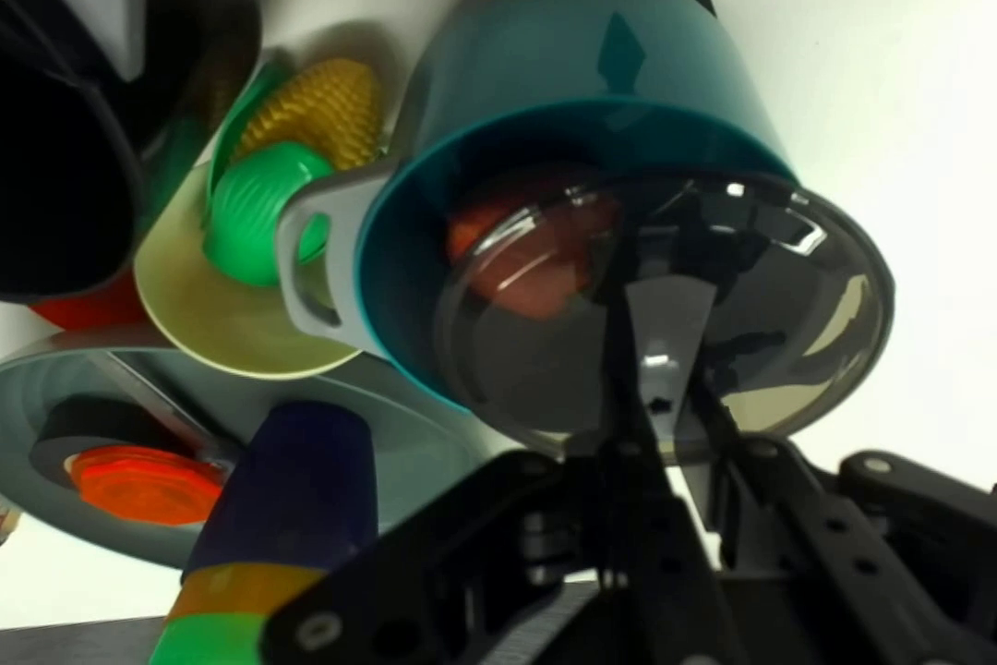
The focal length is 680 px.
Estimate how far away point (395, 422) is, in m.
0.326
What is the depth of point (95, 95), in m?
0.113
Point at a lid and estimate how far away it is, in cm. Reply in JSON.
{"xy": [678, 261], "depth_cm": 14.6}
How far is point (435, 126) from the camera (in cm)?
14.7
